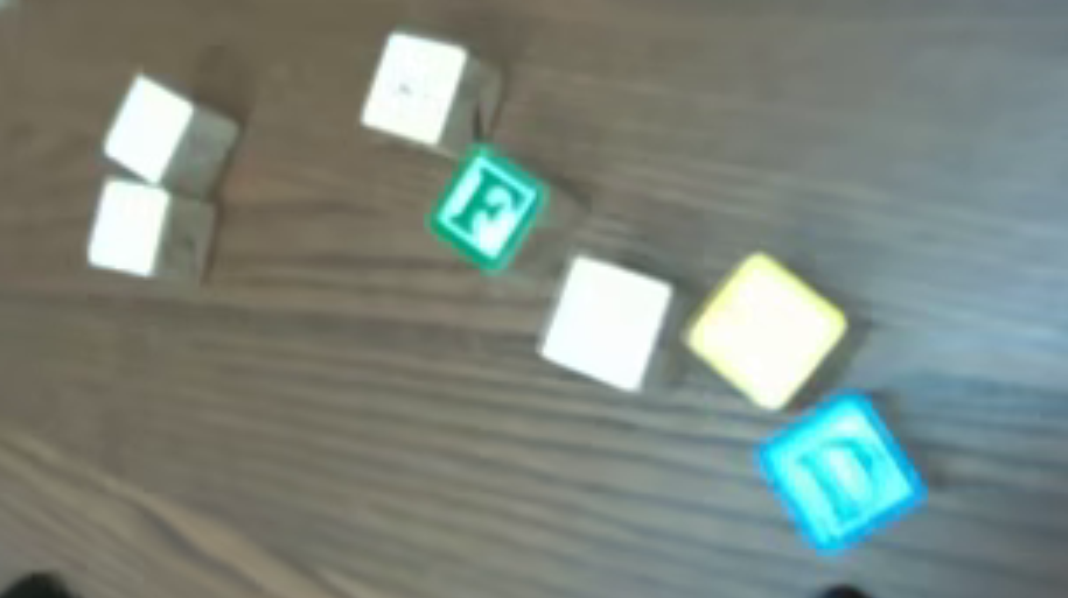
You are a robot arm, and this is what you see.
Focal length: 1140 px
Input: Would the blue end block at (x=842, y=473) make it through a 1.5cm-wide passage? (Y/N)
Output: N
Input: For my lab report, what is the width of the yellowish cube at (x=765, y=333)?
Output: 3.2cm
Input: So how far away from us is the yellowish cube at (x=765, y=333) in this picture?
Output: 29.0cm
Input: Estimate the distance between the camera and the blue end block at (x=842, y=473).
Output: 27.7cm
